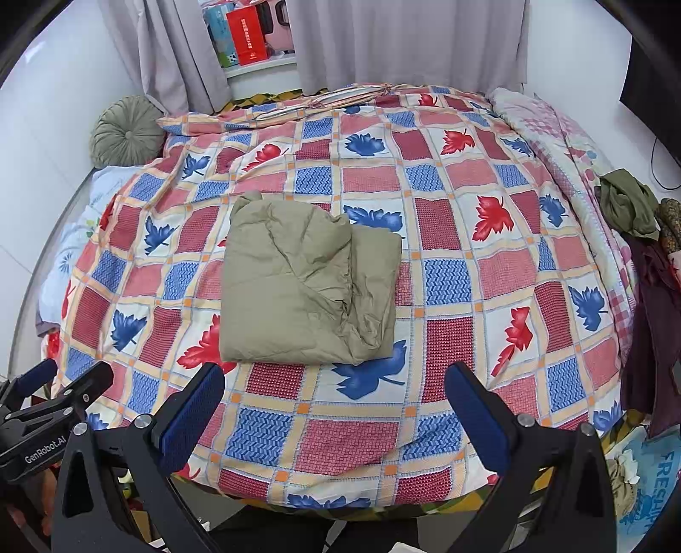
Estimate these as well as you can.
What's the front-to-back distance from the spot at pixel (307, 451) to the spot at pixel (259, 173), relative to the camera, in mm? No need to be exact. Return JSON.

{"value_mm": 310}

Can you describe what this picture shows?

A folded khaki garment or cloth lies on a bed covered with a patchwork leaf-print cover, with black robot grippers in the foreground.

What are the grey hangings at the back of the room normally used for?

Covering a window or opening

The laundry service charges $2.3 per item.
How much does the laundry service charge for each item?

The laundry service charges $2.3 per item.

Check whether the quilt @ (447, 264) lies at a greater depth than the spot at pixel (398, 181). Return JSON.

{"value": false}

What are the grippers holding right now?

Nothing

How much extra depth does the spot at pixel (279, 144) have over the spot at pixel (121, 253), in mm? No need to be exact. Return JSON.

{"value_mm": 146}

